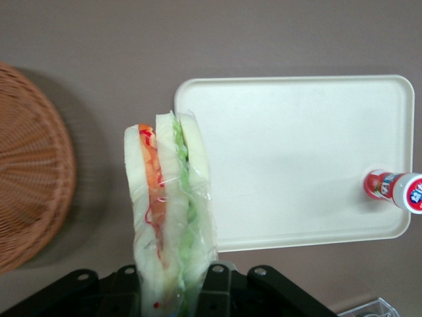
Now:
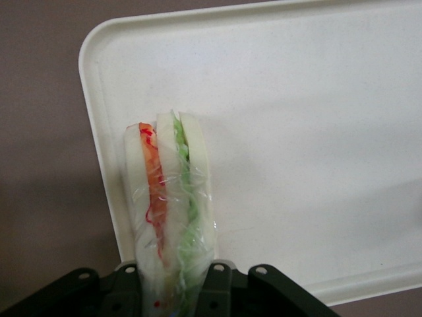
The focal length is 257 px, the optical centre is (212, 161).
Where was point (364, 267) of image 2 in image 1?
[316, 228]
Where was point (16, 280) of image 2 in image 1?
[121, 209]
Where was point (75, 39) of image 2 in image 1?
[173, 85]
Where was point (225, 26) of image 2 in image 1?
[248, 86]
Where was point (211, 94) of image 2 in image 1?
[238, 119]
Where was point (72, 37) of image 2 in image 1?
[172, 85]
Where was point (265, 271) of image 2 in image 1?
on the gripper
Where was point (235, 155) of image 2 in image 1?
[247, 153]
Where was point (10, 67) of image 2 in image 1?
[140, 96]
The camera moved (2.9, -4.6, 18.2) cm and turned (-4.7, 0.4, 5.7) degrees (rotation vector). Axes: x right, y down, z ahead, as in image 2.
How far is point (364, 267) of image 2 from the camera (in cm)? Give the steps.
Match in image 1: (316, 228)
Lens distortion: small
Corrected for the turn = (316, 228) rotated by (4.7, -0.4, -5.7) degrees = (317, 195)
Parallax in y = 195 − 267 = -72 px
Pixels from centre = 195 − 161 = 34 px
Depth = (focal length × move down − pixels from centre × move ahead) / parallax = (257 × (-4.6) − 34 × 18.2) / (-72) = (-1182.2 − 618.8) / (-72) = -1801 / (-72) = 25.0 cm
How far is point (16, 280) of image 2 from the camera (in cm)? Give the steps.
Match in image 1: (121, 209)
Lens distortion: small
Corrected for the turn = (121, 209) rotated by (4.7, -0.4, -5.7) degrees = (124, 196)
Parallax in x = 124 − 16 = 108 px
Pixels from centre = 124 − 212 = -88 px
Depth = (focal length × move right − pixels from centre × move ahead) / parallax = (257 × 2.9 − (-88) × 18.2) / 108 = (745.3 − (-1601.6)) / 108 = 2346.9 / 108 = 21.7 cm
